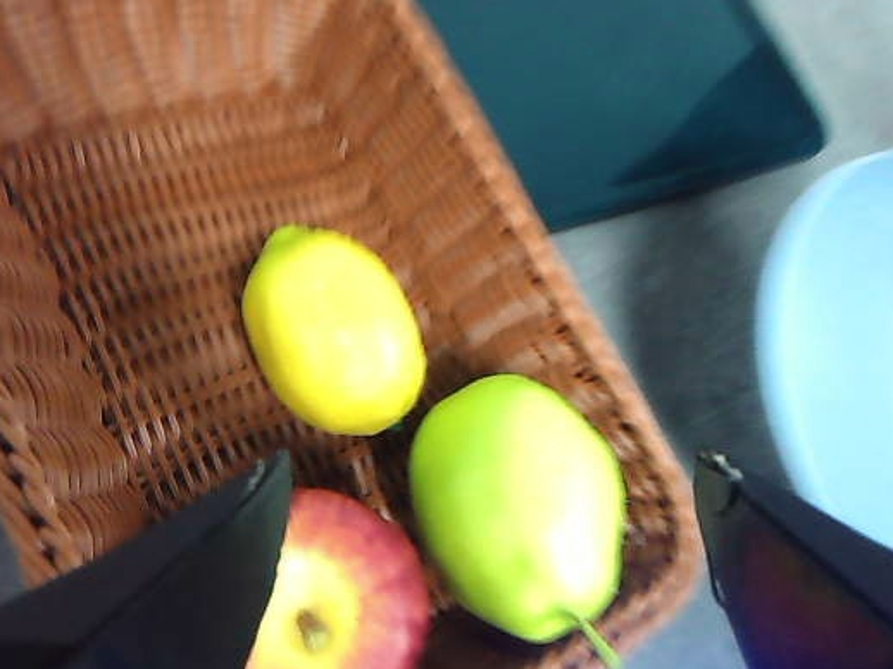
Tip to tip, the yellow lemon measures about 7.8 centimetres.
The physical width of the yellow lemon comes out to 5.5 centimetres.
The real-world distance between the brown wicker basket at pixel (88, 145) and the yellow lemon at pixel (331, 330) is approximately 13.2 centimetres.
